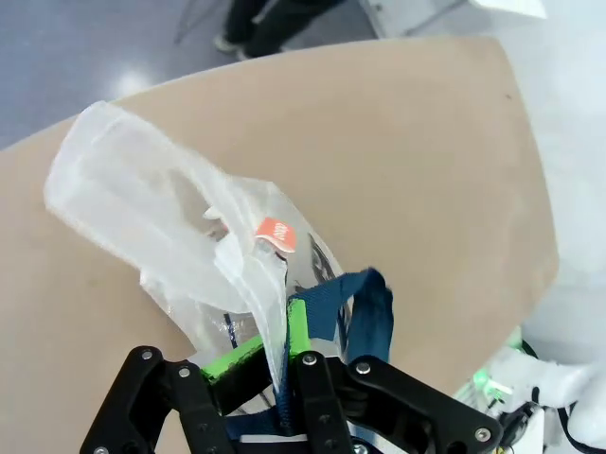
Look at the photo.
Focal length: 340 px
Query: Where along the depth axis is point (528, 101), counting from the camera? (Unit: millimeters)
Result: Roughly 1092 millimeters from the viewpoint.
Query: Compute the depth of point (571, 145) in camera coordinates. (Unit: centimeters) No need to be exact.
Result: Around 100 centimeters.
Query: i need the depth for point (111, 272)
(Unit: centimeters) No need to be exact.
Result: Maybe 31 centimeters.
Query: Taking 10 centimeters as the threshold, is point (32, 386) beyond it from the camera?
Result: Yes
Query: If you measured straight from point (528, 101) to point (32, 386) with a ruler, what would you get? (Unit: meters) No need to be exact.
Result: Approximately 1.61 meters.
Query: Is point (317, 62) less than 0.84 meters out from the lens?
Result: Yes
